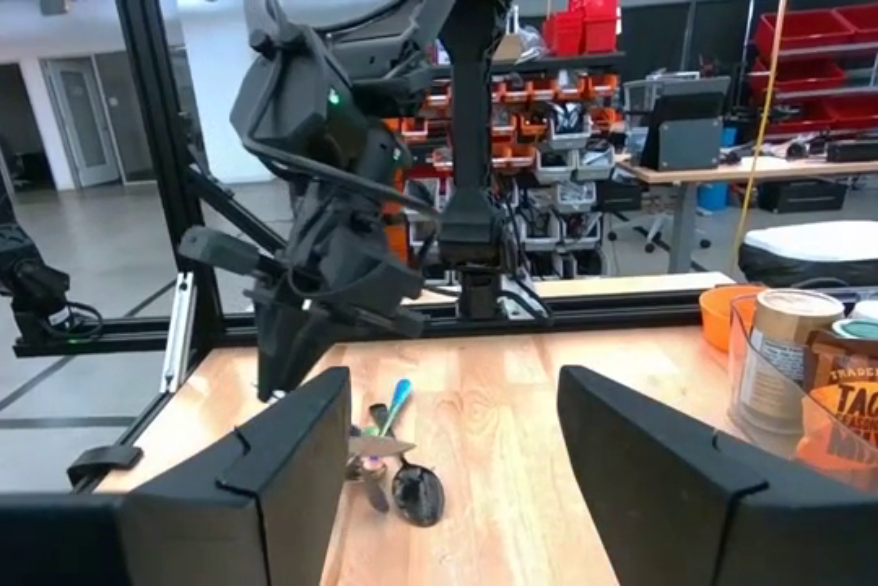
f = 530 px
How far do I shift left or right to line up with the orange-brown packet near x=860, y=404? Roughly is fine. Right: 12 inches.
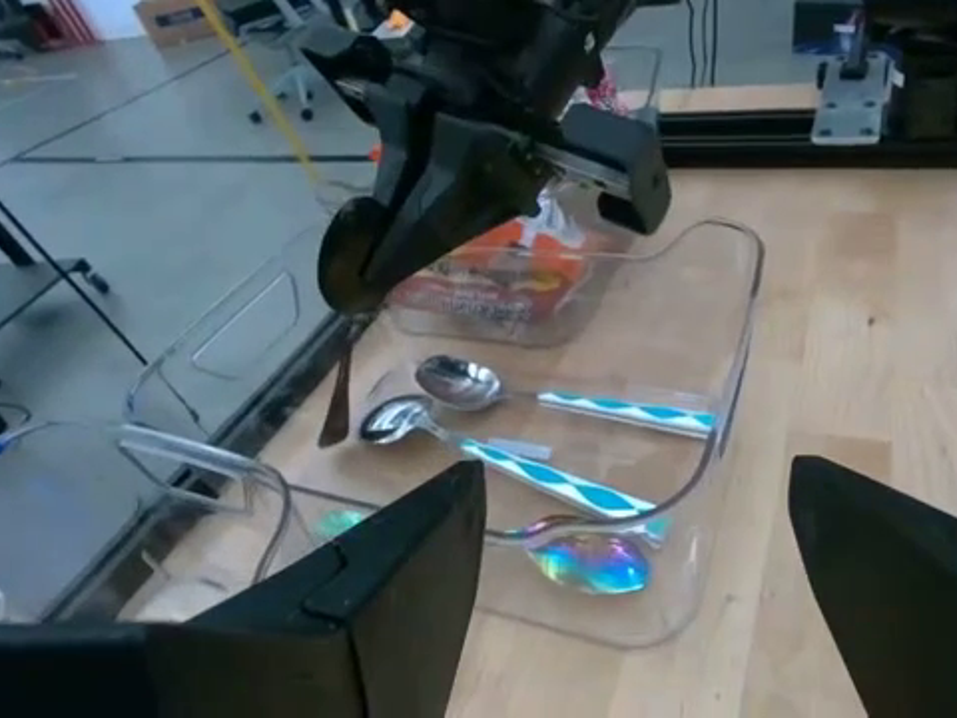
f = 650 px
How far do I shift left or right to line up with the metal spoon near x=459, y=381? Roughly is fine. Left: 3 inches.
